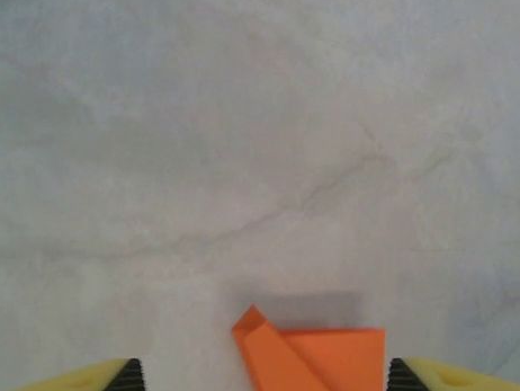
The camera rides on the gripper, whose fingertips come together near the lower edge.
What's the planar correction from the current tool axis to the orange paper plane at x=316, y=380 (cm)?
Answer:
2.5 cm to the right, 8.8 cm down.
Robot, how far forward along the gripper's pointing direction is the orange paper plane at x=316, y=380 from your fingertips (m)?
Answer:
About 0.083 m.
